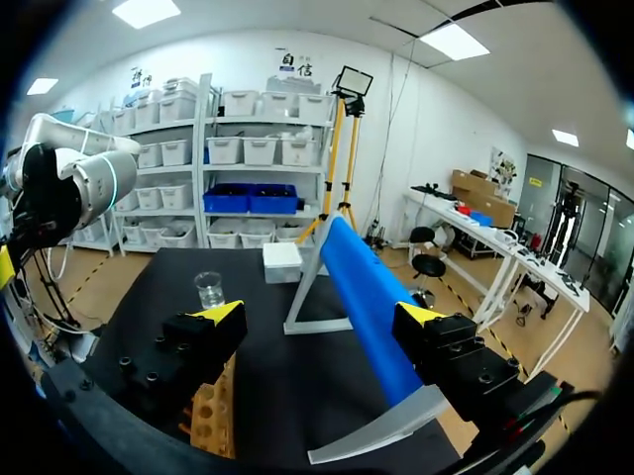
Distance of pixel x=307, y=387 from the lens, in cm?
29.2 cm
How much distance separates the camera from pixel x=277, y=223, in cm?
231.0 cm
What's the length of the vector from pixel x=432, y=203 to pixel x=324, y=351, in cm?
199.6 cm
